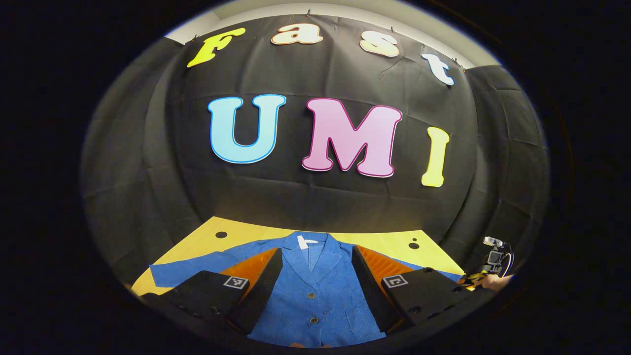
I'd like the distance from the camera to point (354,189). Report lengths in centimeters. About 61.4 cm.
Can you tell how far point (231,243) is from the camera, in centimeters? About 51.1 cm.
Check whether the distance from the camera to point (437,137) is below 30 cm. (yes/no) No.
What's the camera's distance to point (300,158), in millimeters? About 574 mm.
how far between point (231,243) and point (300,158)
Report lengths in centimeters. About 46.4 cm.
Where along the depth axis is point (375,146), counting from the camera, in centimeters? About 54.8 cm.
